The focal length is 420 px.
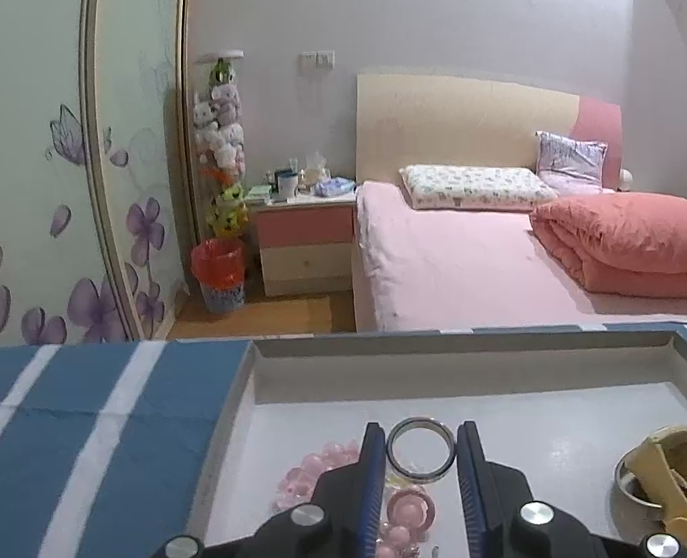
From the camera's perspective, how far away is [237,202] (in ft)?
6.357

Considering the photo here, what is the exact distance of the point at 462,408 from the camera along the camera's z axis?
24.4cm

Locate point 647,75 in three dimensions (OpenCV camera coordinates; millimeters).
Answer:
(1704, -1312, 1790)

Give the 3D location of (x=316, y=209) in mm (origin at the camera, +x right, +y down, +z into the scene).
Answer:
(-122, -303, 1816)

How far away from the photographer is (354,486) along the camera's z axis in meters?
0.086

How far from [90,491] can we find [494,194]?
1.696 m

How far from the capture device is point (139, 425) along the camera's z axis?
0.805 feet

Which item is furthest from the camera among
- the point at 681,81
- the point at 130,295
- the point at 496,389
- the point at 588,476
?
the point at 681,81

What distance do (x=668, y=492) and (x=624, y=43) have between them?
2600 millimetres

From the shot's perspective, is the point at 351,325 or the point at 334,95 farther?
the point at 334,95

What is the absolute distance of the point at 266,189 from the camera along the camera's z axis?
1917 millimetres

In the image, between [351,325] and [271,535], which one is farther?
[351,325]

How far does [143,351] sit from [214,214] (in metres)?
1.737

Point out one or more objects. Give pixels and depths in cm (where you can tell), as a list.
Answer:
- blue striped cloth (49, 469)
- silver ring (420, 450)
- pink bead bracelet (322, 469)
- grey tray (582, 417): 22.3 cm

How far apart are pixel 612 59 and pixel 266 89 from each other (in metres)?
1.878

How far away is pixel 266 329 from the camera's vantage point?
173.4cm

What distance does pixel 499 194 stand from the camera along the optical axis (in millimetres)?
1625

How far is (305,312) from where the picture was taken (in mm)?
1843
